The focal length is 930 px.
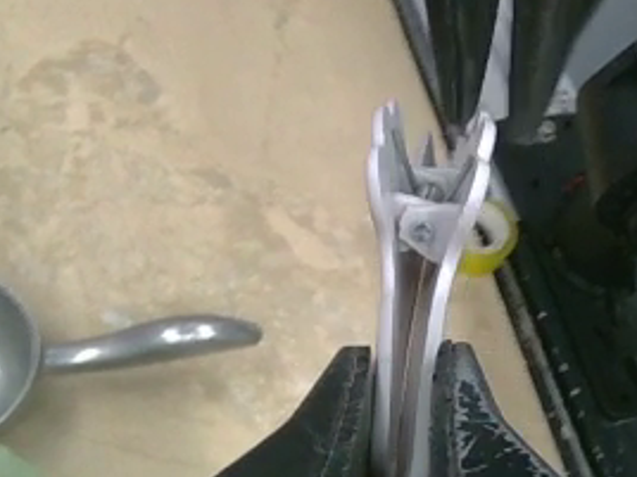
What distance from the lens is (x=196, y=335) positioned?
0.43 metres

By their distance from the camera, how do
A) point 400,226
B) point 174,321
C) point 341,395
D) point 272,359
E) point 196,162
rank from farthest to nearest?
point 196,162
point 272,359
point 174,321
point 400,226
point 341,395

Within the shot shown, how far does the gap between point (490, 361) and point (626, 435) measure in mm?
84

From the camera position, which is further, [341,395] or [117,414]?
[117,414]

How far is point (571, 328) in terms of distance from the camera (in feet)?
1.67

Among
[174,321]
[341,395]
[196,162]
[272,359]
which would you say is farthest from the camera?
[196,162]

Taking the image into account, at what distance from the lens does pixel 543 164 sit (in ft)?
1.85

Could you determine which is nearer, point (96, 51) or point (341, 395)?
point (341, 395)

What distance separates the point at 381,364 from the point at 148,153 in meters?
0.41

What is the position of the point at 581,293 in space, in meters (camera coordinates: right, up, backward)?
(0.150, -0.032, -0.517)

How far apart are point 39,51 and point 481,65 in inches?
15.20

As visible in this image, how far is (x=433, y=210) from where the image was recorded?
17.5cm

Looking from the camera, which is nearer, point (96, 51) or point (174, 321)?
point (174, 321)

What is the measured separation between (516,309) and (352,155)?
5.25 inches

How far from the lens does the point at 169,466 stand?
0.44 metres

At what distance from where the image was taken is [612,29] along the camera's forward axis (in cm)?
64.9

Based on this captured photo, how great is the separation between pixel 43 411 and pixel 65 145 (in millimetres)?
148

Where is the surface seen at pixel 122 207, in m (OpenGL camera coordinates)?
(-0.101, 0.017, -0.507)

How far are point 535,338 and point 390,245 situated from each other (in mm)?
359

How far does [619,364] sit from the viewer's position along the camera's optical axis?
504 mm

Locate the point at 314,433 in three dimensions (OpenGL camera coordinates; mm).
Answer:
(0, -22, -105)

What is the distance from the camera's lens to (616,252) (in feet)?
1.57

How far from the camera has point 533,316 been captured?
0.52m
